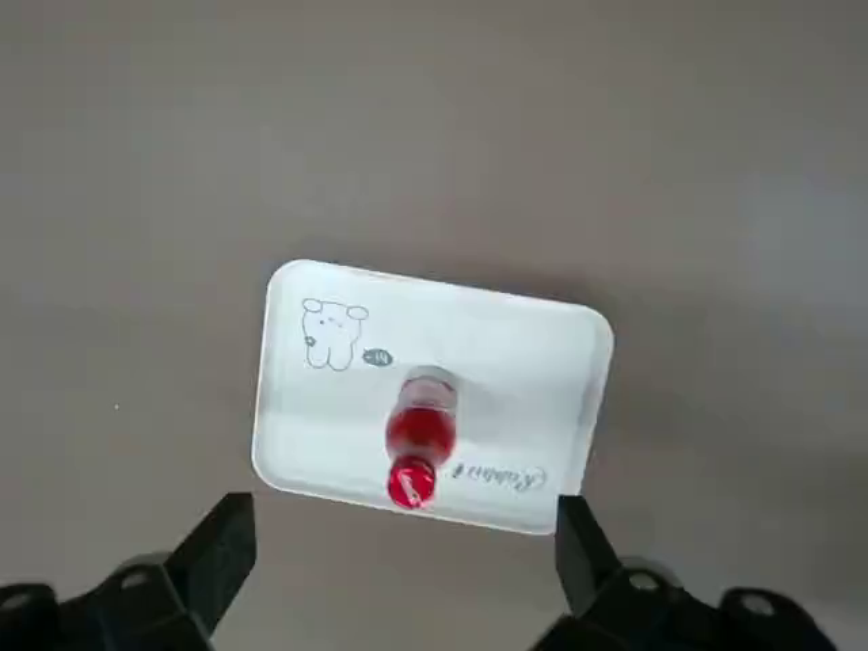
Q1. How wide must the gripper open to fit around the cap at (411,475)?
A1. Roughly 2.7 cm.

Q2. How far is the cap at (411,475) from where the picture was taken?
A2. Roughly 30.5 cm.

